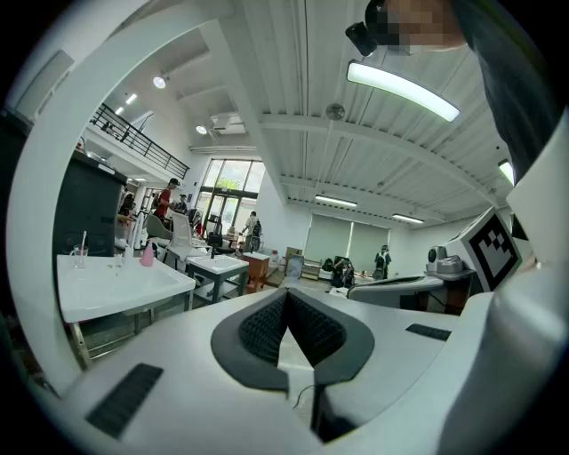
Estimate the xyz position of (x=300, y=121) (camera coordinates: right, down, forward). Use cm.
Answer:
(21.2, -144.7, 159.9)

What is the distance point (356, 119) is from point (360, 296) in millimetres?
2200

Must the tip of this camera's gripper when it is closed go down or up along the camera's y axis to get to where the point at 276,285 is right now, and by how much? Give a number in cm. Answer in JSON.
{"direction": "down", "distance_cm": 151.9}

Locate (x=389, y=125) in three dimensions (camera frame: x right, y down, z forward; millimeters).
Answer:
(1435, -1361, 1308)

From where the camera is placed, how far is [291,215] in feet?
17.87

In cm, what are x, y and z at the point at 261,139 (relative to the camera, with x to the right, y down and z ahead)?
(-37.0, -137.9, 195.2)

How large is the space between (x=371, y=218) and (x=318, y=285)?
11.536 ft

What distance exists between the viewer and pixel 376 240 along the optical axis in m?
5.03

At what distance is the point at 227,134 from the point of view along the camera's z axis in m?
5.83

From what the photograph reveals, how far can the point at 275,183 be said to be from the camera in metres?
3.65

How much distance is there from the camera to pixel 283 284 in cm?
361.5

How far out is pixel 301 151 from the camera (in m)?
2.40

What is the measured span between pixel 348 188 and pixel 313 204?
6.922 feet

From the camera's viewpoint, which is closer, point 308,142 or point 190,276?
point 190,276

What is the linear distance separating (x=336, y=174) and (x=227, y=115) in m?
5.16

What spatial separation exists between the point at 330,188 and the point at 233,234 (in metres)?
3.86

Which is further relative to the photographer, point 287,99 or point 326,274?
point 326,274

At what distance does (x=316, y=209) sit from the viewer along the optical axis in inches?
212.20

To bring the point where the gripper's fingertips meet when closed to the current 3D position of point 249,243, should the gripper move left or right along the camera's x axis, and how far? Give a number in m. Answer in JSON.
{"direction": "left", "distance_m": 1.070}

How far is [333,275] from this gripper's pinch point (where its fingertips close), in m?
5.07

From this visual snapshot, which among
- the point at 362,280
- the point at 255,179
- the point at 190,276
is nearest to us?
the point at 190,276

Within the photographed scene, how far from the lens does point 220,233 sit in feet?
9.87

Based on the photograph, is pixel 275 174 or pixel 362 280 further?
pixel 362 280

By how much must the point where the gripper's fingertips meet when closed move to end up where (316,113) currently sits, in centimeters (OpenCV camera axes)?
(43.7, -160.6, 141.6)

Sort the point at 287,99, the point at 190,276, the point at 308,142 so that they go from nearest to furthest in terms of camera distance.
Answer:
1. the point at 190,276
2. the point at 287,99
3. the point at 308,142

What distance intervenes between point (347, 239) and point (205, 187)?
7.23 m

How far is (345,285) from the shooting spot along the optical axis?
3.37m
